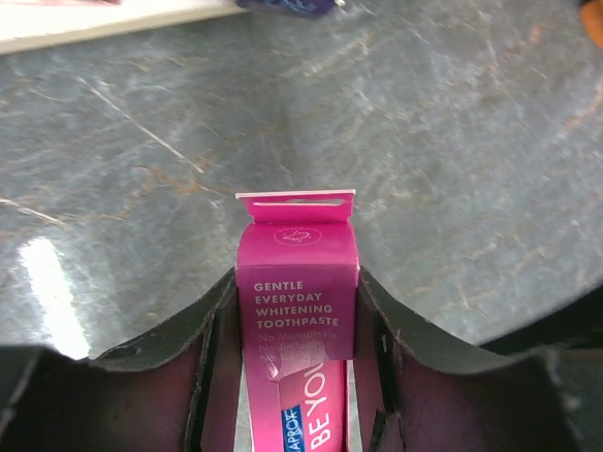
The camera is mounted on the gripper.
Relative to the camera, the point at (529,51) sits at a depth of 387 mm.
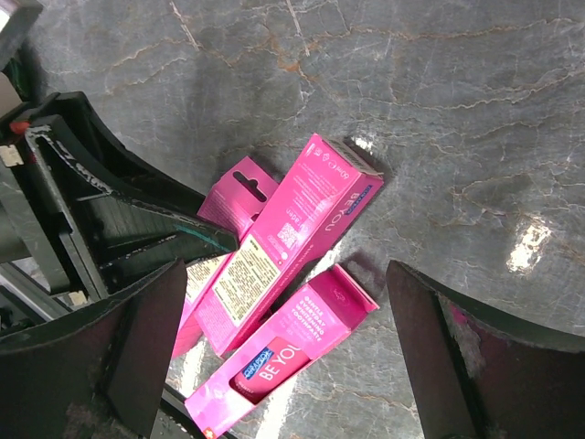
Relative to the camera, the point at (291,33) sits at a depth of 226 mm.
